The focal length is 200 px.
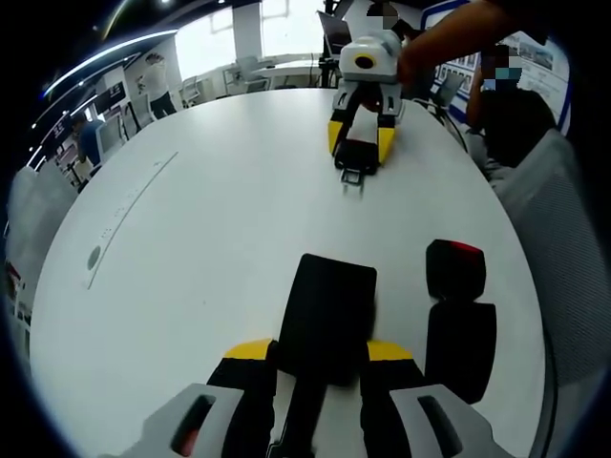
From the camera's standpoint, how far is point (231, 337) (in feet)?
0.41

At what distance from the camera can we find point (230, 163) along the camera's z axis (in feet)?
0.82

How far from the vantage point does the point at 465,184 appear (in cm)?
22.3

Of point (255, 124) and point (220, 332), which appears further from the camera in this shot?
point (255, 124)

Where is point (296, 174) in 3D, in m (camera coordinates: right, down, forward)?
(-0.021, -0.082, 0.226)

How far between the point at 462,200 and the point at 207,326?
304mm

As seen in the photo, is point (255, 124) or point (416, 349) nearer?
point (416, 349)

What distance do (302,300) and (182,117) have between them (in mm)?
728

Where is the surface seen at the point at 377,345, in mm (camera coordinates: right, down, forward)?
(33, 53, 92)

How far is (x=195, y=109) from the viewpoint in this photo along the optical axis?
51.6 centimetres

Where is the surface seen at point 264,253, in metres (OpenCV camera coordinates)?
(-0.041, 0.008, 0.166)

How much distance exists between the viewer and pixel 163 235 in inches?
7.12

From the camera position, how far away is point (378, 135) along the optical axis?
0.21 meters

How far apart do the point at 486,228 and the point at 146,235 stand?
16.16 inches

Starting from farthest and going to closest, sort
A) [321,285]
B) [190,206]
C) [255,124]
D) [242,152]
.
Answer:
1. [255,124]
2. [242,152]
3. [190,206]
4. [321,285]

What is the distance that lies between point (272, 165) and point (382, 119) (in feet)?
0.50

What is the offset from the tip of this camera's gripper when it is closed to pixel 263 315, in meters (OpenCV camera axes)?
(-0.040, -0.007, 0.021)

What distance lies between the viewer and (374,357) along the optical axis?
0.08 m

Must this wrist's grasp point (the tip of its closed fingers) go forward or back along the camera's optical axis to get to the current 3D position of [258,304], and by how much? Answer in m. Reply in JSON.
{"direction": "forward", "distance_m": 0.025}

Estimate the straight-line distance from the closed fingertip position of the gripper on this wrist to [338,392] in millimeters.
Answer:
41

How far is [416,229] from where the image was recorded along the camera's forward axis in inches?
6.97

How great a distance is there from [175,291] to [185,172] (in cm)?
19.9

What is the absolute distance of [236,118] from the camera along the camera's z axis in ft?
1.21

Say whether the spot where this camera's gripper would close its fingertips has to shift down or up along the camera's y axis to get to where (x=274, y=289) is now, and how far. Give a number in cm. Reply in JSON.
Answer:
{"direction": "up", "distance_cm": 2.4}

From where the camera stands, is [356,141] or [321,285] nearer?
[321,285]

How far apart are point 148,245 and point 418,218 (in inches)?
11.71

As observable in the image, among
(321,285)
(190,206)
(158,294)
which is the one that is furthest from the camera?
(190,206)
